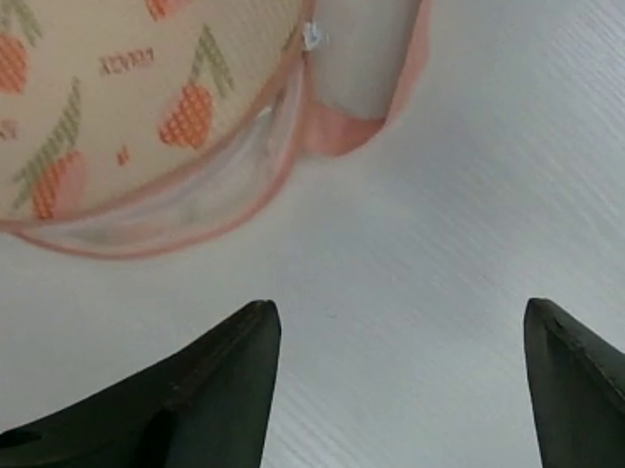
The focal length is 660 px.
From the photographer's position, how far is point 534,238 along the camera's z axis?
0.273 meters

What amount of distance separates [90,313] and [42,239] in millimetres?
39

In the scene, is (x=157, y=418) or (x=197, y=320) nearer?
(x=157, y=418)

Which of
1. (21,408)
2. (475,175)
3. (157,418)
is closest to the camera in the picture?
(157,418)

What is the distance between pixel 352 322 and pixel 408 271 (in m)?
0.033

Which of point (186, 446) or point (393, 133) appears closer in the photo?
point (186, 446)

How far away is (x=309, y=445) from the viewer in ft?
0.974

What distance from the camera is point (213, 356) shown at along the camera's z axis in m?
0.112

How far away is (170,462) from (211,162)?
22.1 cm

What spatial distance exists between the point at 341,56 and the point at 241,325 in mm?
185

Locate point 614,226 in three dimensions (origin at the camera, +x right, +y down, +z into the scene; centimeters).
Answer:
(12.6, -0.3, 26.6)

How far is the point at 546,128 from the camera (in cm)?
27.0

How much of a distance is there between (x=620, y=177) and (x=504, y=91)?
6.0 centimetres

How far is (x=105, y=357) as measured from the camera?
12.28 inches

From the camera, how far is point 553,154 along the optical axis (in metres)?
0.270

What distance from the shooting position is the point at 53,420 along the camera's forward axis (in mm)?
89

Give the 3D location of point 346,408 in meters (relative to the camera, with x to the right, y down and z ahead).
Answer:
(0.015, 0.077, 0.293)

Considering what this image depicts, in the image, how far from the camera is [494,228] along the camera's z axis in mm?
277

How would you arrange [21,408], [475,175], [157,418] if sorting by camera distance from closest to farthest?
[157,418] → [475,175] → [21,408]

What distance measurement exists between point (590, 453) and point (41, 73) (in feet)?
0.913

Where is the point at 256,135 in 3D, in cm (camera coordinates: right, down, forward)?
(-2.3, -4.2, 29.4)

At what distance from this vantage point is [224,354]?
0.112 metres

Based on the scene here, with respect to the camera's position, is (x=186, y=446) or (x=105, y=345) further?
(x=105, y=345)
